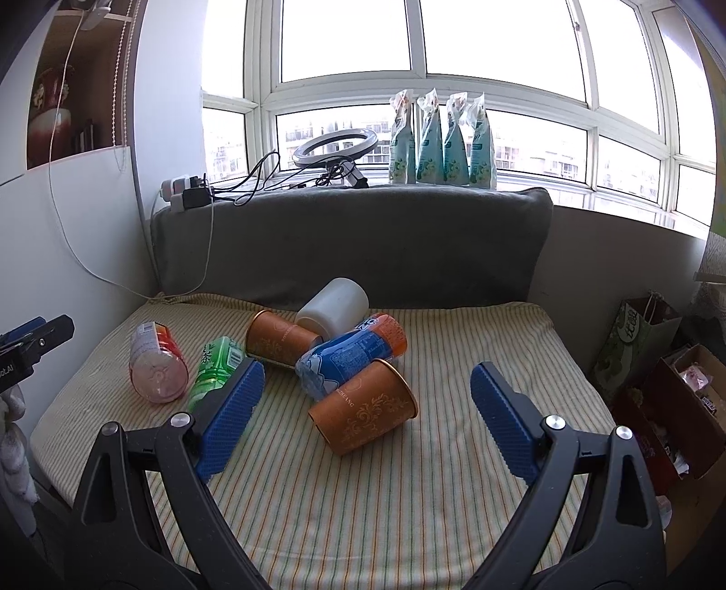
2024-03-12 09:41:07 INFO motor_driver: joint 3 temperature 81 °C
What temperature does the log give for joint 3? 81 °C
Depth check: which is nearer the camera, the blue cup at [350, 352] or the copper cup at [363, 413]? The copper cup is in front.
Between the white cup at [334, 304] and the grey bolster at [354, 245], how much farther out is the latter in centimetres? It's 10.3 centimetres farther away.
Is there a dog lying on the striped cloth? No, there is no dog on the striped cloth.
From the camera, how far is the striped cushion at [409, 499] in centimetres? The depth is 18.3 centimetres.
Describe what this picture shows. A gripper with blue pads reaches toward several cups and cut bottles lying on a striped cloth, with a grey backrest and wide windows behind them.
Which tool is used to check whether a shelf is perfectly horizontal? A spirit level
